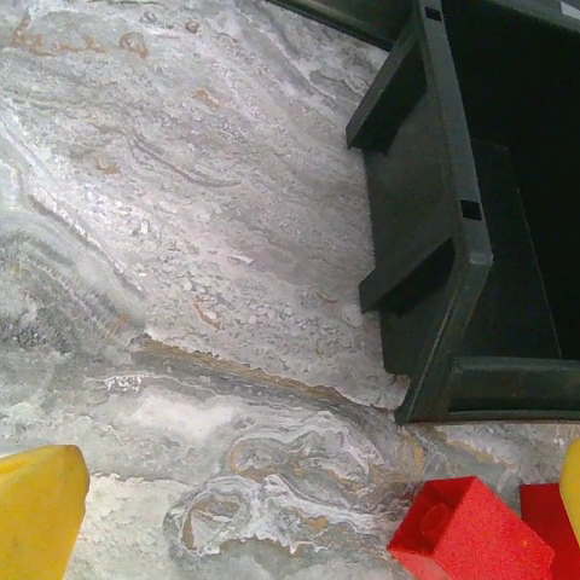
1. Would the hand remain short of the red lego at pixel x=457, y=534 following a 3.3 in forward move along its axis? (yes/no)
No
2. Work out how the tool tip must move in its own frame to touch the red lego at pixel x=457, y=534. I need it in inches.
Right: 1.8 in, down: 2.6 in, forward: 1.4 in
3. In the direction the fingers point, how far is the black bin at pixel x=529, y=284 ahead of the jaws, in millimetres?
~159 mm
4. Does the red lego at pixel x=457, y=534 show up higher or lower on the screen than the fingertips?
Lower
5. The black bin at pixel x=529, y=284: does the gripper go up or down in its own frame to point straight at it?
Down
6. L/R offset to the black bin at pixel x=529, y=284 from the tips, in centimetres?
Right: 11.1 cm
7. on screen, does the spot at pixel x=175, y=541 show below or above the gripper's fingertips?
Below
